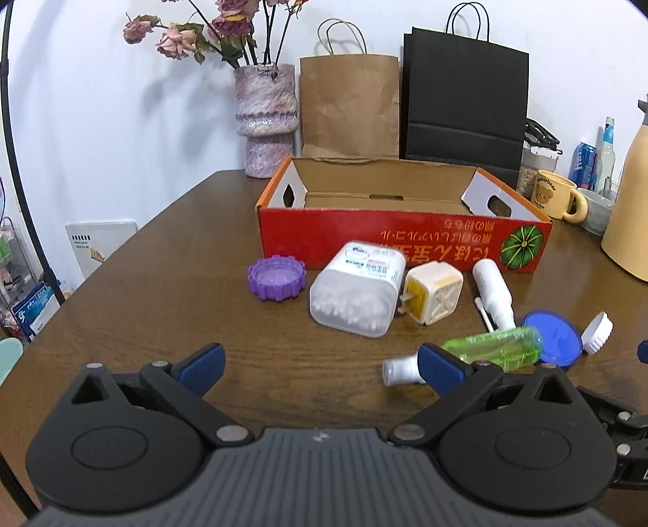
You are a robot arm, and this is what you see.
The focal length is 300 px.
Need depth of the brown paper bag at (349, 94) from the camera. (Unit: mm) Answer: 541 millimeters
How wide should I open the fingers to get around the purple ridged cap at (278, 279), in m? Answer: 0.053 meters
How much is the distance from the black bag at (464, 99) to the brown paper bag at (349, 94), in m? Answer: 0.233 meters
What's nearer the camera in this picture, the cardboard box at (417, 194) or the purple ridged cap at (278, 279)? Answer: the purple ridged cap
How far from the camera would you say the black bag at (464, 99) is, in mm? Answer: 469 millimeters
